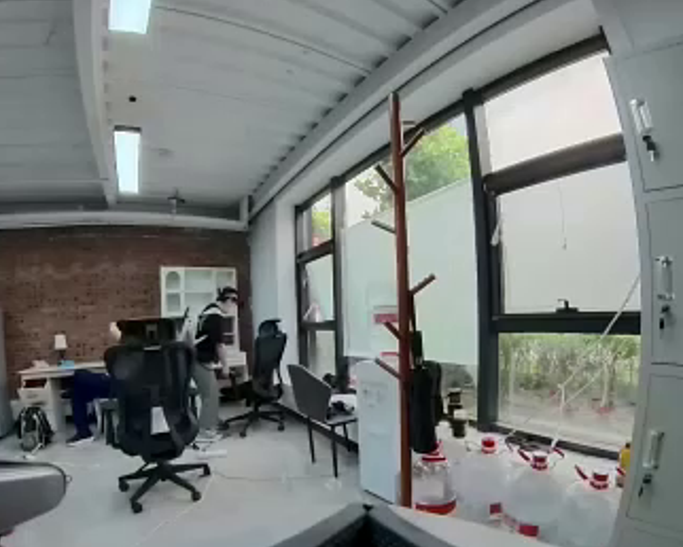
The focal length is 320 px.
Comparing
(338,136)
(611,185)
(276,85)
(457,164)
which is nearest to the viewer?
(611,185)

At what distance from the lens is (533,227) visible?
1.597 metres

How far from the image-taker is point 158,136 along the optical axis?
2.827 m

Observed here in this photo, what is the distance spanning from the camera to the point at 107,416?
5.619ft

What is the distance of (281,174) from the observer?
366.7 centimetres

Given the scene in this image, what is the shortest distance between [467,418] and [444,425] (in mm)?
159

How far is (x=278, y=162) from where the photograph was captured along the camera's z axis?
369.9 cm

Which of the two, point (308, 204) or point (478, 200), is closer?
point (478, 200)

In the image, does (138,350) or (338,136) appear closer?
(138,350)

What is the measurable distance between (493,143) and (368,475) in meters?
2.217

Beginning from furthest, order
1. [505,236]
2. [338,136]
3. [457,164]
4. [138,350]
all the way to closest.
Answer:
[338,136] > [457,164] > [505,236] > [138,350]

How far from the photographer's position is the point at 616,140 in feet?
3.961

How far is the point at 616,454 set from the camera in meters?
1.022

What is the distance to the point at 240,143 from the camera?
10.447 feet

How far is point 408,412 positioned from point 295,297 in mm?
3358

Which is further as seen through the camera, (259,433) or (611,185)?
(259,433)

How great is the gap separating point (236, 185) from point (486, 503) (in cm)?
424.7

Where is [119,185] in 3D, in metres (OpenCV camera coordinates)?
(-2.167, -0.946, 2.935)

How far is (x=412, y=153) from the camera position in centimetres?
254.6

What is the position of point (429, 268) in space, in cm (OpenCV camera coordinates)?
(62.4, -5.0, 226.2)

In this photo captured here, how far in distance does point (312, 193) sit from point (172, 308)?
229.2cm

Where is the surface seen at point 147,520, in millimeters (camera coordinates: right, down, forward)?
(-1146, 1305, 1325)

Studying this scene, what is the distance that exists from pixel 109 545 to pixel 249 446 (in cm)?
154.1
